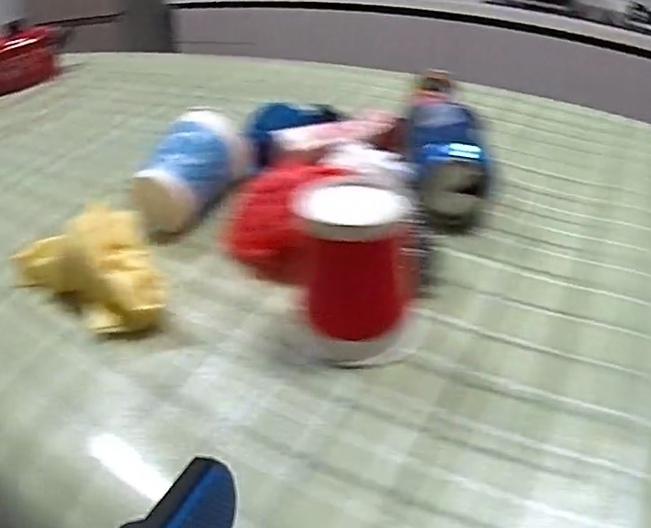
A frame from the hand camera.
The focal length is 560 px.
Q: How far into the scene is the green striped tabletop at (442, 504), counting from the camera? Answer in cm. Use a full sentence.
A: Relative to the camera, the green striped tabletop at (442, 504) sits at a depth of 21.6 cm.
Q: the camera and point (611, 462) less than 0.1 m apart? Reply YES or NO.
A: NO
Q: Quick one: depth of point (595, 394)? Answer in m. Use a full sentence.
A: The distance from the camera to point (595, 394) is 0.256 m.
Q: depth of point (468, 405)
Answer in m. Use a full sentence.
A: The distance between the lens and point (468, 405) is 0.260 m.
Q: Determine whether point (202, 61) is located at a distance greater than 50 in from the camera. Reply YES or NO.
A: NO
